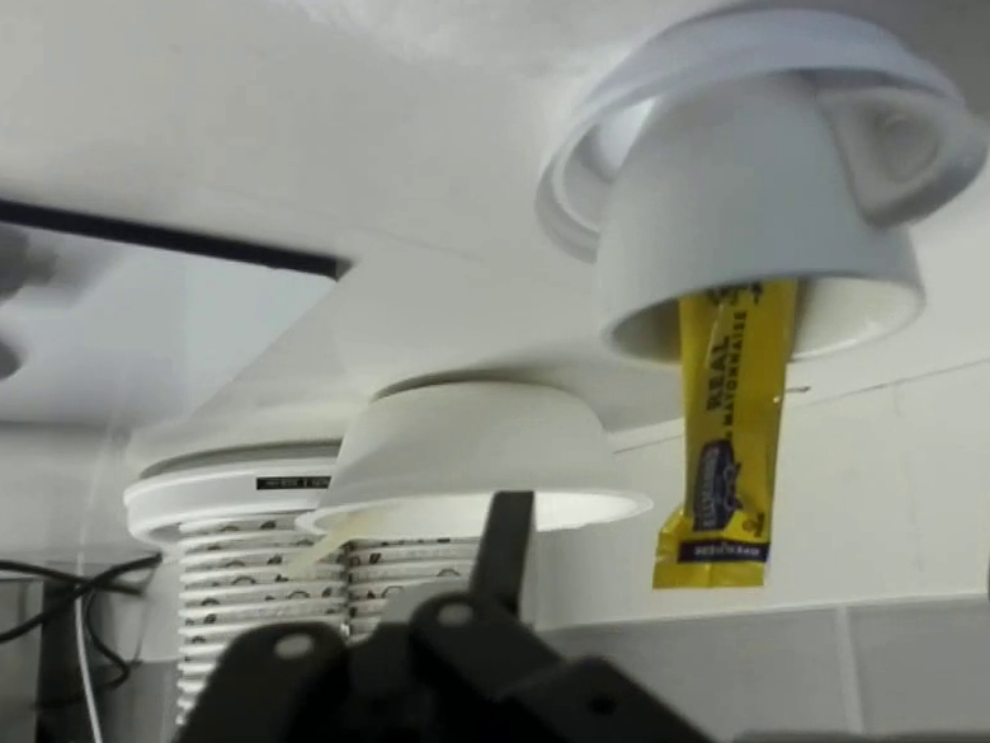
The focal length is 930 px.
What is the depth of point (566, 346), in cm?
35.1
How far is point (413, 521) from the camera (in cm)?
45.0
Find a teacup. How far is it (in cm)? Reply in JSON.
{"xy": [755, 198], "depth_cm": 15.4}
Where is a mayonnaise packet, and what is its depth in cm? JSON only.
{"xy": [729, 433], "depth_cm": 18.3}
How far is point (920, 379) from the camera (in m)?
0.43
